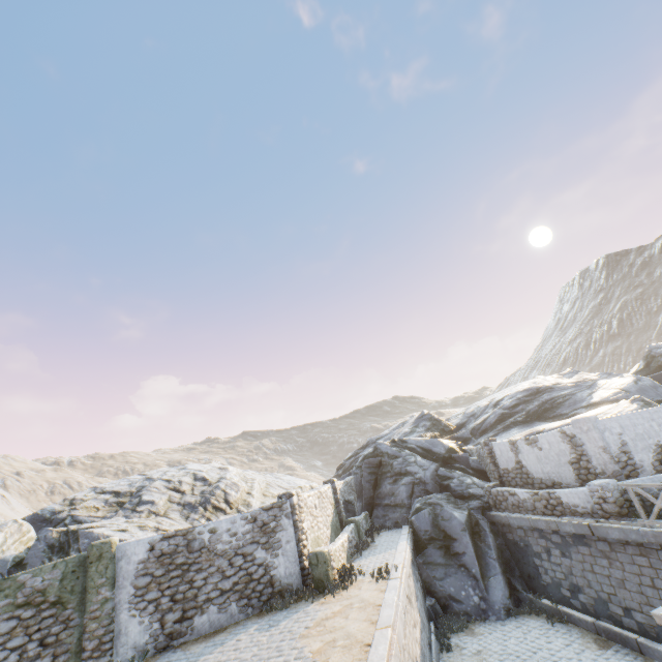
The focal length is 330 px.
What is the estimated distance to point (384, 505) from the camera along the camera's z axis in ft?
65.2

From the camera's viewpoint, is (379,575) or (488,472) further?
(488,472)

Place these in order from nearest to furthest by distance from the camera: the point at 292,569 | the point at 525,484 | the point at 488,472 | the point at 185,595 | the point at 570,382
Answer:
the point at 185,595 < the point at 292,569 < the point at 525,484 < the point at 488,472 < the point at 570,382

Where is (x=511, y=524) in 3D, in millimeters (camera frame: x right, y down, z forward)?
(8197, 8807, 15031)

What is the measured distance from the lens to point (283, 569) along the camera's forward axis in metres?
11.4

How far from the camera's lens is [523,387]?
3005 centimetres

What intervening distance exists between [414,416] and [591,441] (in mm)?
19062

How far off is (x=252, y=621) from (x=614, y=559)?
1153cm

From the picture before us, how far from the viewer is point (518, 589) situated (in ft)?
46.1

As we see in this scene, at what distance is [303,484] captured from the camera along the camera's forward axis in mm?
25672

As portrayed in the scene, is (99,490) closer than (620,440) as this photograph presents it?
No

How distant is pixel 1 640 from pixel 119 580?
2672 millimetres

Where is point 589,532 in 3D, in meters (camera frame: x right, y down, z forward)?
(8.72, 6.80, 11.18)

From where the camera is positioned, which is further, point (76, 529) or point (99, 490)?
point (99, 490)

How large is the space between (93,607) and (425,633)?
10605mm

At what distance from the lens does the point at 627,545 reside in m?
10.2

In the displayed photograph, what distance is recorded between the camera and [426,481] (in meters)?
18.3

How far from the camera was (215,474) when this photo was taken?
22.1 m

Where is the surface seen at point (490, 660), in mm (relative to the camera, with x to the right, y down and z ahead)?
(5318, 10964, 11016)

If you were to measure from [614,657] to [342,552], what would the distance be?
8767mm

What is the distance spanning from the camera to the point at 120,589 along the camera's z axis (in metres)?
9.78

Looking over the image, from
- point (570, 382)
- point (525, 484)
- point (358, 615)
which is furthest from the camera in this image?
point (570, 382)

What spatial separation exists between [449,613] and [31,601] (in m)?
15.2
